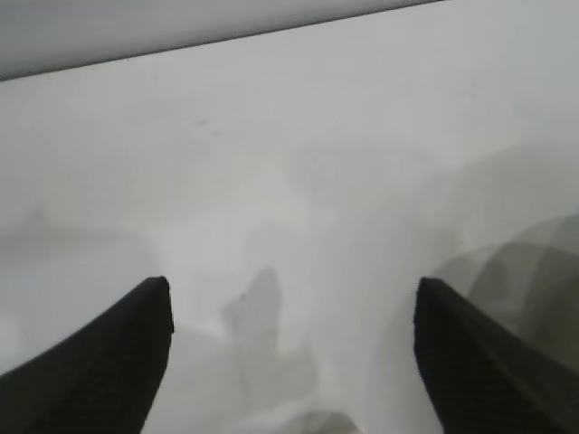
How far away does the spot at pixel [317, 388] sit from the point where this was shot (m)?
0.248 meters
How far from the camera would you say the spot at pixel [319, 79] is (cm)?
29.3 centimeters
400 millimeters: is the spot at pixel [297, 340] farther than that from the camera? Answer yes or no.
No
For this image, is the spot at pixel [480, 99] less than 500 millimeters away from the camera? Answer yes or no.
Yes
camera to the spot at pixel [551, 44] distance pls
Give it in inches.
14.0 inches
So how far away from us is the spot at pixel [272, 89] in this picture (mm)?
282 millimeters
